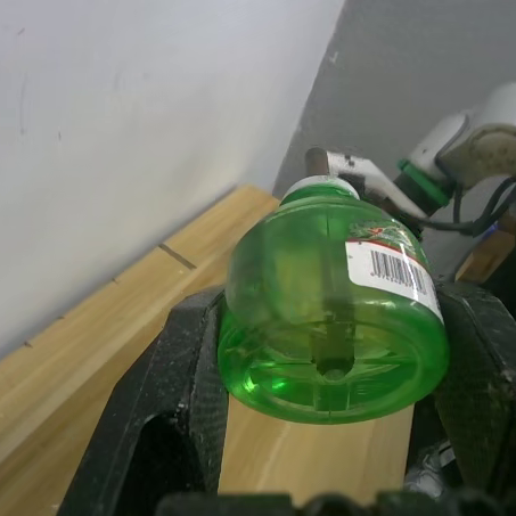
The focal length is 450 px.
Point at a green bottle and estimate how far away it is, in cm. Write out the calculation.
Location: (332, 330)
Endpoints: (226, 300), (436, 300)
Apparent size = 436 − 226 = 210 px
Actual size ≈ 3.8 cm
Distance = focal length × actual size ÷ apparent size = 450 × 3.8 ÷ 210 = 8.1 cm
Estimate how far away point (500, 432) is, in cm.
6.5
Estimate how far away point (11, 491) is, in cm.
23.3
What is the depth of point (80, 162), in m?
0.280
